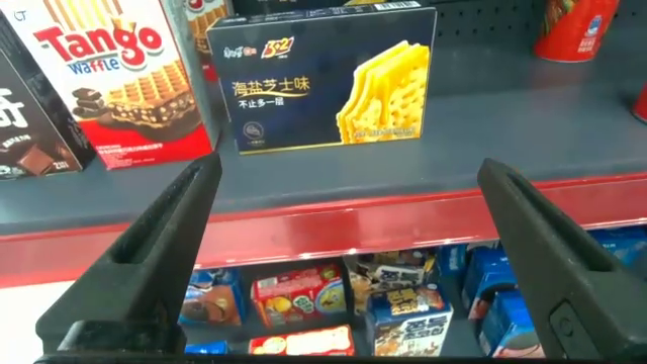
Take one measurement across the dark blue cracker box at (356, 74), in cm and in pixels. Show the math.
Real size ≈ 16.0 cm
Endpoints: (221, 86), (429, 68)
Apparent size = √((429 - 221)² + (86 - 68)²) = 209 px
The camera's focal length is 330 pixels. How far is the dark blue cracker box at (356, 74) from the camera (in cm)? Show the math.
Depth = focal length · real size / apparent size = 330 · 16.0 / 209 = 25.3 cm
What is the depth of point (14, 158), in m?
0.270
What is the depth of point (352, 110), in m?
0.268
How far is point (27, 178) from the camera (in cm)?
28.0
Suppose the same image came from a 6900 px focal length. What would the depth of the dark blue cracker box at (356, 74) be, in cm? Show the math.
Depth = focal length · real size / apparent size = 6900 · 16.0 / 209 = 528.2 cm
